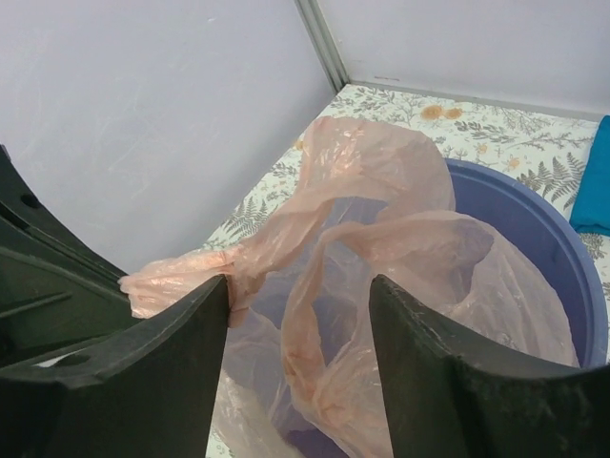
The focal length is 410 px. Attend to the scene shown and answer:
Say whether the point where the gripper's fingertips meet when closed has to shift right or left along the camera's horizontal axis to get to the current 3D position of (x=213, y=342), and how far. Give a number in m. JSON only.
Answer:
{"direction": "left", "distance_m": 0.025}

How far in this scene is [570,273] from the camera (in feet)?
0.777

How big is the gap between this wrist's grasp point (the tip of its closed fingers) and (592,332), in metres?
0.163

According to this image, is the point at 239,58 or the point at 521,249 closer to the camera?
the point at 521,249

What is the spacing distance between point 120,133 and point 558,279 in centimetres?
63.5

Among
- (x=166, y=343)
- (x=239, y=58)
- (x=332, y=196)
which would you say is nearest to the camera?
(x=166, y=343)

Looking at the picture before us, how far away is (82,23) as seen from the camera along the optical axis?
1.877 ft

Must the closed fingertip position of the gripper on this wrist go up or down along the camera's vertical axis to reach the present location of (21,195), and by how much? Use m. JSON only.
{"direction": "up", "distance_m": 0.035}

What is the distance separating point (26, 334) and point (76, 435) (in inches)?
5.93

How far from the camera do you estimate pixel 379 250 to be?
151 millimetres

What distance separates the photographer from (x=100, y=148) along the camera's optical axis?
2.115ft

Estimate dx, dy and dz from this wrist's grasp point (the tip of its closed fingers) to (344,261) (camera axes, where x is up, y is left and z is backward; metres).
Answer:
(0.008, -0.017, -0.006)

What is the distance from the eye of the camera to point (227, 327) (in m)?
0.146

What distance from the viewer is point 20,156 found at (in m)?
0.573

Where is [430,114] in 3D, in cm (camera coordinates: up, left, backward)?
(20.5, -22.6, -74.7)

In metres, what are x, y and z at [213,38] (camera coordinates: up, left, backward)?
(0.329, 0.159, -0.712)

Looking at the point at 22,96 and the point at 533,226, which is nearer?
the point at 533,226

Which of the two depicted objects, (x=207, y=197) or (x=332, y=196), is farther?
(x=207, y=197)

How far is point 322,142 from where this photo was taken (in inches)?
5.66

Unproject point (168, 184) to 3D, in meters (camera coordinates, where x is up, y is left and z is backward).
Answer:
(0.081, 0.249, -0.748)

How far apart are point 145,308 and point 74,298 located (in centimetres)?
3.6

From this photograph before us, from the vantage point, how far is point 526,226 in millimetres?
274

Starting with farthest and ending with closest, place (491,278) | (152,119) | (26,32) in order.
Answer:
(152,119), (26,32), (491,278)

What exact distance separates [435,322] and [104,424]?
0.233ft

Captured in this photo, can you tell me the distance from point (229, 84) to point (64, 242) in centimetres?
65.3

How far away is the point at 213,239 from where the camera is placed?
2.582 ft

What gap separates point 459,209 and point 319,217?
21.8 centimetres
